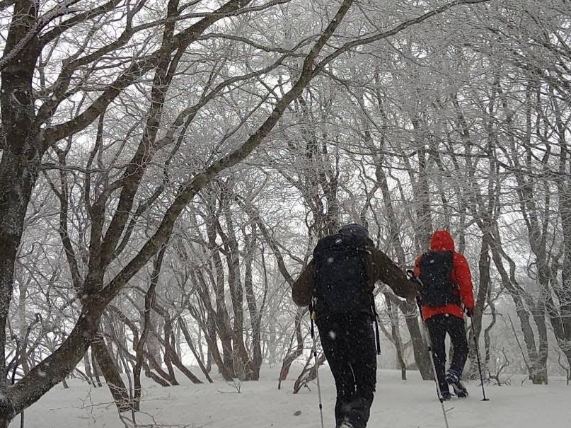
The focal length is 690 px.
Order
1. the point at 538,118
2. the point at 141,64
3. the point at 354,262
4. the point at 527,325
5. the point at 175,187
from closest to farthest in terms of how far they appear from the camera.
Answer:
the point at 354,262 → the point at 141,64 → the point at 175,187 → the point at 538,118 → the point at 527,325

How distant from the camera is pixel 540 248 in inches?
492

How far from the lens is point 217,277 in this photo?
13842 millimetres

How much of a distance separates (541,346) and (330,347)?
10001mm

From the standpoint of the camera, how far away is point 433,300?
21.2ft

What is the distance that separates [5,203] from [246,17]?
454cm

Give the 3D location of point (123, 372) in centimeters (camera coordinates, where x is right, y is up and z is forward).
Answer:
(-401, -391, 1727)

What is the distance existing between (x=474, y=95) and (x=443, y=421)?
178 inches

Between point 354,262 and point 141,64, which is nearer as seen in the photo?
point 354,262

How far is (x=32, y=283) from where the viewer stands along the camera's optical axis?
1064 cm

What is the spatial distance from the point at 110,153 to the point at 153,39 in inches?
186

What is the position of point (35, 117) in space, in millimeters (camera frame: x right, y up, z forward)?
(-1927, 747, 5313)

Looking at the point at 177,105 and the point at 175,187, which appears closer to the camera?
the point at 175,187

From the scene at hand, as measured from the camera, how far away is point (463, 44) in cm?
762

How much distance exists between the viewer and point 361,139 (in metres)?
10.8

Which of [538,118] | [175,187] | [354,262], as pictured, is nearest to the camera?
[354,262]

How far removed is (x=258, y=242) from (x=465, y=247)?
4078 millimetres

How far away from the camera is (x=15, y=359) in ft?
19.7

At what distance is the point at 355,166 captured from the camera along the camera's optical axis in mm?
12390

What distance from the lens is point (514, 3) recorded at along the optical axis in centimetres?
698

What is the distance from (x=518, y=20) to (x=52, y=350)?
6268 millimetres

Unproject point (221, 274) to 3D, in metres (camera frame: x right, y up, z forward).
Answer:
(-1.22, -1.16, 13.36)

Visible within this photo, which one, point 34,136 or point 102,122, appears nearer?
point 34,136
